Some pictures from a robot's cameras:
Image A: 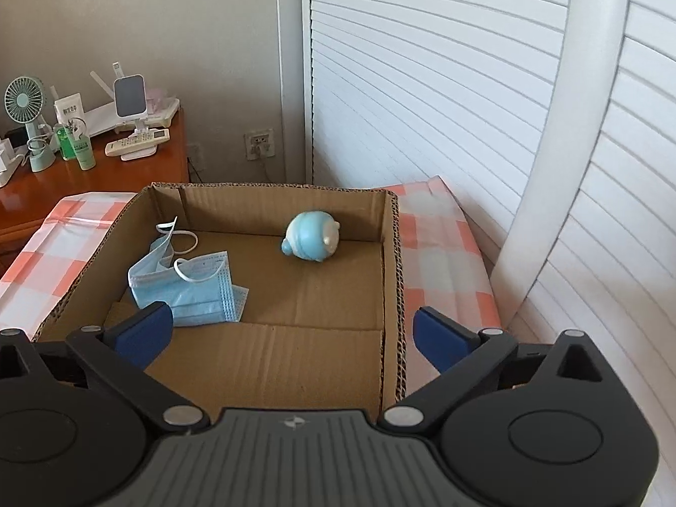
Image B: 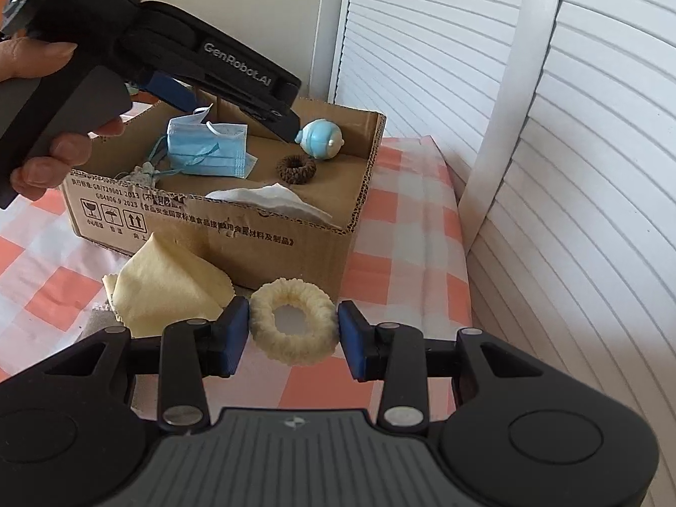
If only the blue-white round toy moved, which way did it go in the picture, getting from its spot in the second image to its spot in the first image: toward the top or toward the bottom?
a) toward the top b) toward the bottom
b)
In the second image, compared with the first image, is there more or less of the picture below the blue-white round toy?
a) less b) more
b)
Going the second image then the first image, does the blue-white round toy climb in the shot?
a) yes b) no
b)
